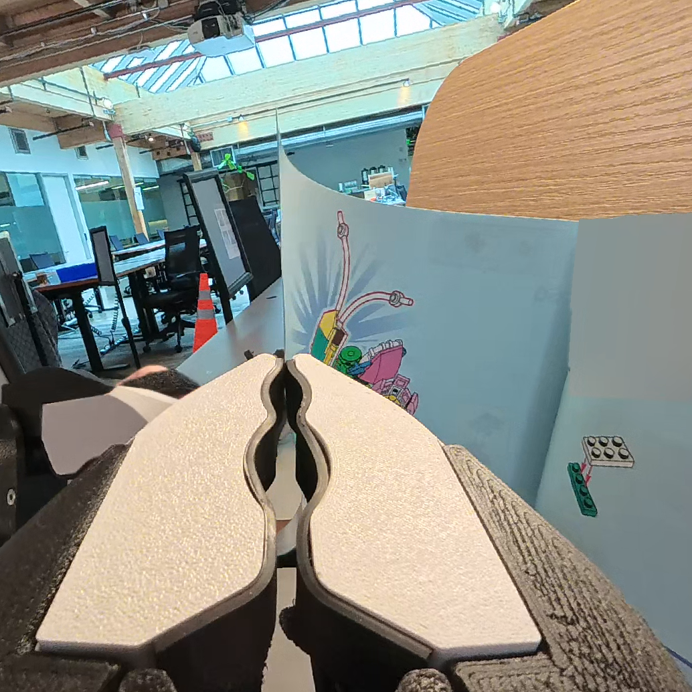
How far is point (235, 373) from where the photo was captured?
0.111 m

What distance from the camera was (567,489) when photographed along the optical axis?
0.194 metres

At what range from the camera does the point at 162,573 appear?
6.6 centimetres

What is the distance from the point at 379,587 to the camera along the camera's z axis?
6.8 centimetres

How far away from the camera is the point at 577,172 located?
239 mm

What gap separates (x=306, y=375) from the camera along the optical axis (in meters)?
0.113

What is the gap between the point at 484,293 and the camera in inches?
9.10

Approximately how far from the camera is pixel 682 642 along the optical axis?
153mm

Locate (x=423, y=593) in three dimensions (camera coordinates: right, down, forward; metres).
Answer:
(0.009, 0.033, 0.068)

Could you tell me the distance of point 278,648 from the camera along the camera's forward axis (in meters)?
0.389
